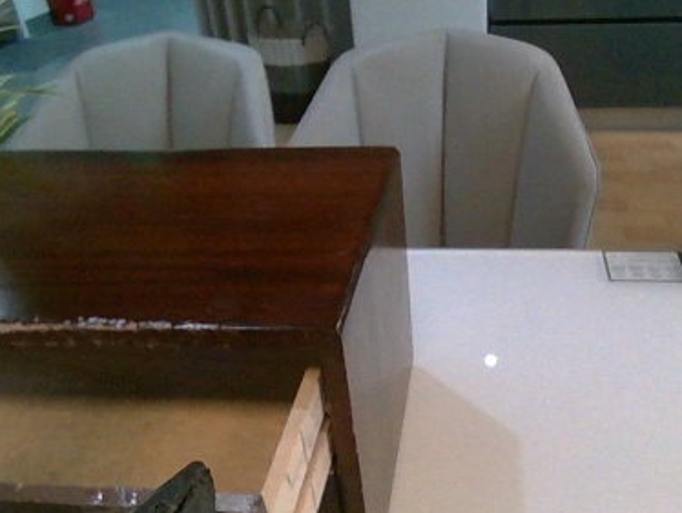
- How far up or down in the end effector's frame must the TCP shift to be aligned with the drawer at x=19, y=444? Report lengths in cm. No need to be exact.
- Down by 20 centimetres
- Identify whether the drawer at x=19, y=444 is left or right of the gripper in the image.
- Left
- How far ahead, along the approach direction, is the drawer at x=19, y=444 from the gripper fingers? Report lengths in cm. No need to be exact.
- 25 centimetres
